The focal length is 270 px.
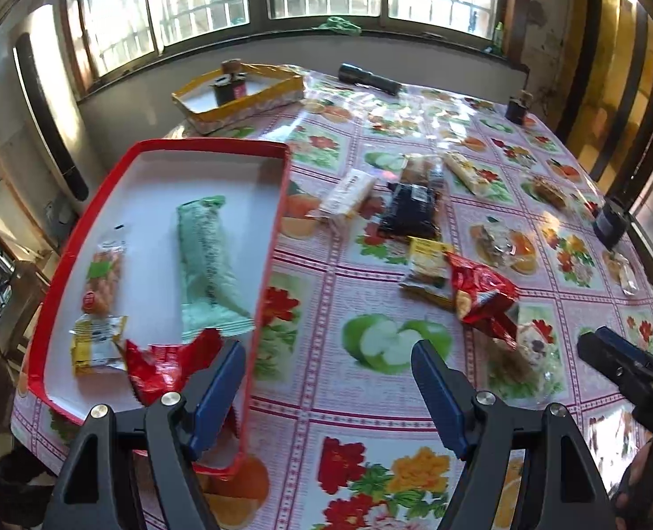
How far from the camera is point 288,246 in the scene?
0.241 metres

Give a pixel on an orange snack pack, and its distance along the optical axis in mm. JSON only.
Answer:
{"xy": [105, 276], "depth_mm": 170}

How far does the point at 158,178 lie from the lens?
25.3cm

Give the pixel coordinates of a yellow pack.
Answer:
[96, 345]

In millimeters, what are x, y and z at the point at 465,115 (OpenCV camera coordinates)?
(303, -329, 478)

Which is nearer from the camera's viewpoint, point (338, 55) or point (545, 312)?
point (545, 312)

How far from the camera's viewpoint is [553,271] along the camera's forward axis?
9.08 inches

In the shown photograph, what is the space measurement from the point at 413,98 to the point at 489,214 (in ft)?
1.290

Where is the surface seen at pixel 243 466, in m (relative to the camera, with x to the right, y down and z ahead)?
(-0.056, 0.134, 0.140)

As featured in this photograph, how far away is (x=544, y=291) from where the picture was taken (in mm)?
217

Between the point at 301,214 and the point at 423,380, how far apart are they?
0.205 metres

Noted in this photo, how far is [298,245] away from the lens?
0.803 ft

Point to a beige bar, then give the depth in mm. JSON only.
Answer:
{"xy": [349, 192], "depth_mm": 271}

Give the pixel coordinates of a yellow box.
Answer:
(238, 94)

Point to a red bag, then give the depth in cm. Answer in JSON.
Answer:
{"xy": [167, 365], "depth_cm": 13.6}

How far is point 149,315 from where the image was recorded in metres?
0.179

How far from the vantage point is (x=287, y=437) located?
156mm

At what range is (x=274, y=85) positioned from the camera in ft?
1.116

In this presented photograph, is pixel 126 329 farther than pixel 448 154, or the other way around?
pixel 448 154

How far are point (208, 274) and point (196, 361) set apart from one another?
0.072 metres

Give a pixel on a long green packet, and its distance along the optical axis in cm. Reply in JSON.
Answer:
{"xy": [205, 263], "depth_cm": 18.6}

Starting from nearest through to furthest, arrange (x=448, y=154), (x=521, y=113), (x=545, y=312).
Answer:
(x=545, y=312), (x=448, y=154), (x=521, y=113)

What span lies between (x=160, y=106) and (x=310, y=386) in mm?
1735
